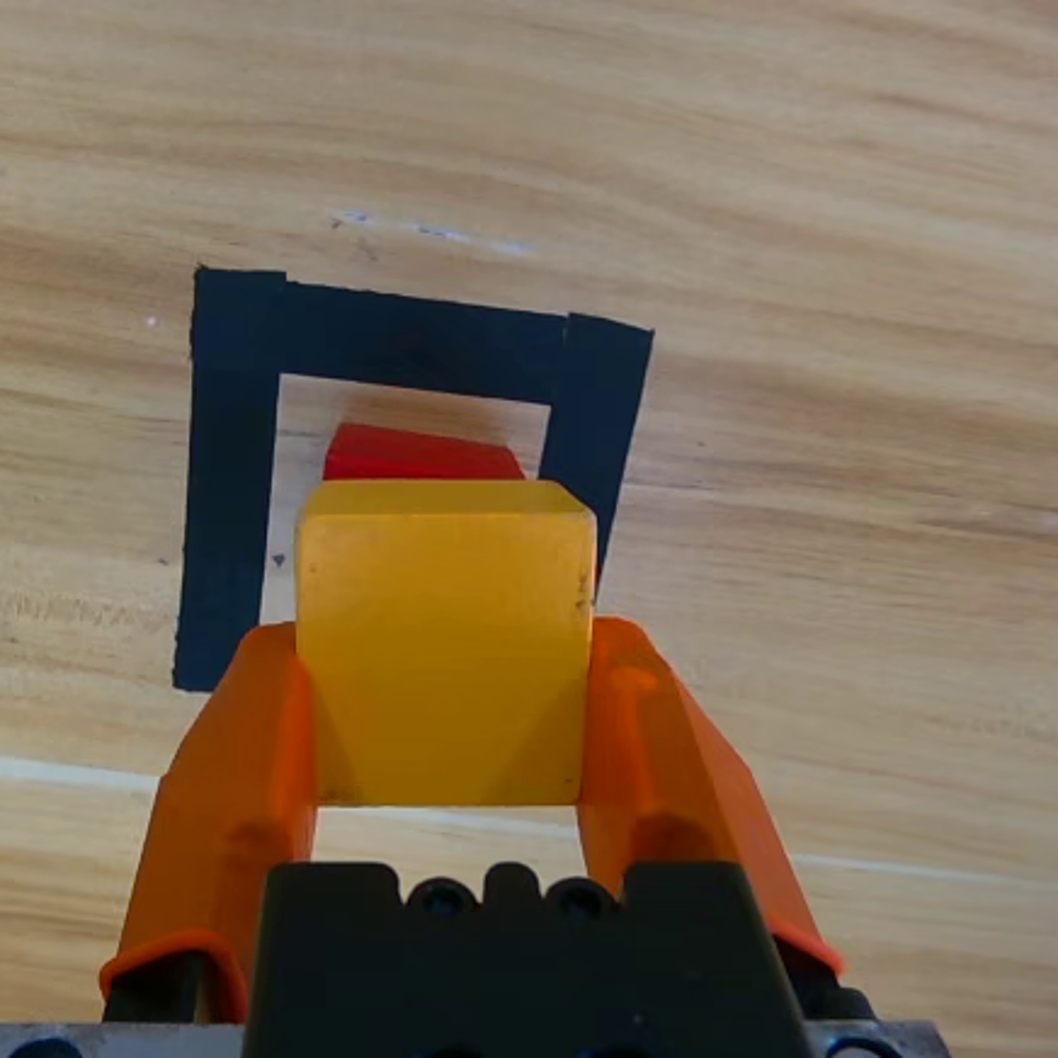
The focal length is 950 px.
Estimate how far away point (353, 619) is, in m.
0.130
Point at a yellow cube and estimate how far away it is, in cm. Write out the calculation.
Pixel: (442, 593)
Edge pixels: (297, 643), (588, 643)
Size in pixels = 588 - 297 = 291 px
Actual size ~ 4.0 cm
Distance = focal length * actual size / size in pixels = 950 * 4.0 / 291 = 13.1 cm
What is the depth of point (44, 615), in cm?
23.8
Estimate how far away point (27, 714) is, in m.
0.248
